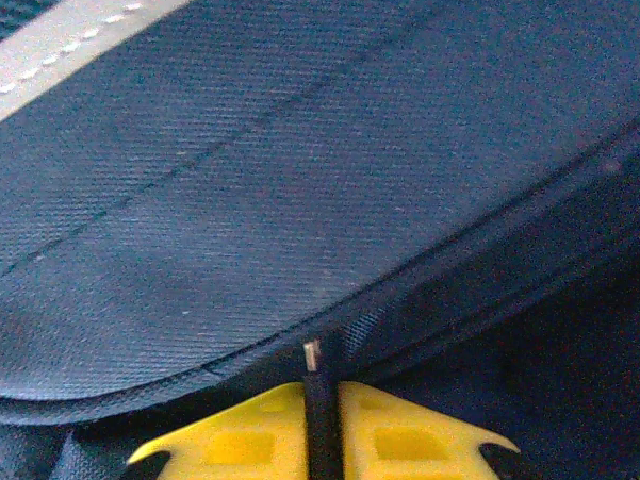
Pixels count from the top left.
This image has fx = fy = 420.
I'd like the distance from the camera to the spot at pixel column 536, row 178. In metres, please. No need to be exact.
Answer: It's 0.07 m away.
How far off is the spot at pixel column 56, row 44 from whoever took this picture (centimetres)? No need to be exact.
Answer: 6 cm from the camera.
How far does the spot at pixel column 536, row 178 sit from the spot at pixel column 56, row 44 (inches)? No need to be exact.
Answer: 3 in or so.
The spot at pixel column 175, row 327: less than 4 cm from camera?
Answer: No.
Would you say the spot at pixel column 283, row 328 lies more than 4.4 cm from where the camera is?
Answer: Yes.
